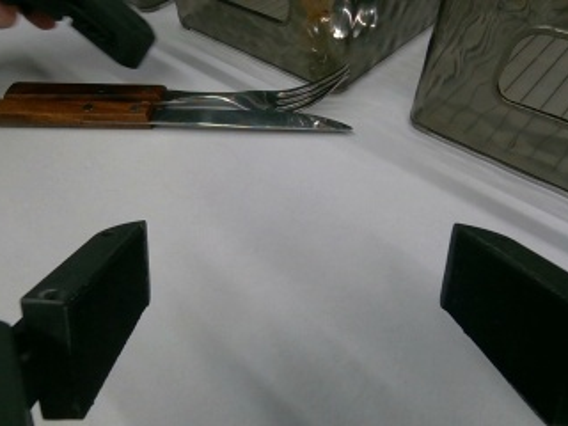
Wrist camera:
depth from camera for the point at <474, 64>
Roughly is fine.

About 17 cm.

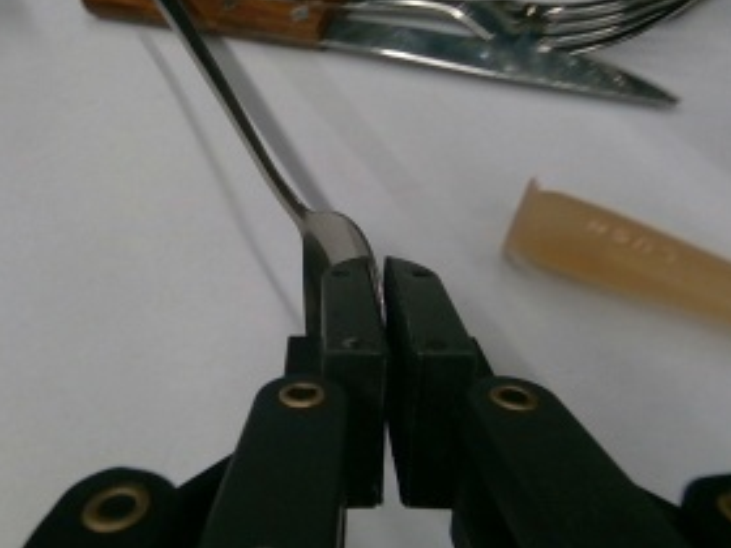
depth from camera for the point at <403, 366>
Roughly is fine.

About 8 cm.

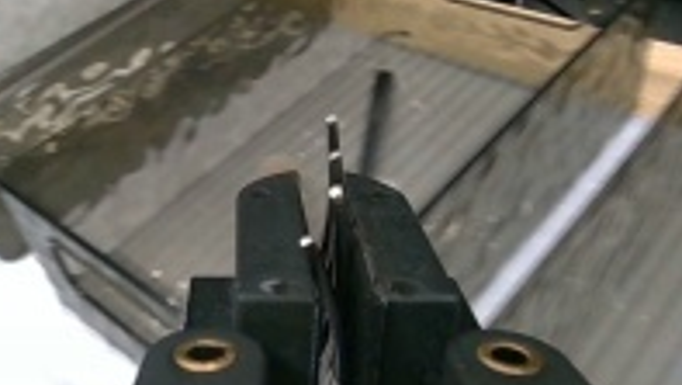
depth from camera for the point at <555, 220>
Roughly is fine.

About 34 cm.

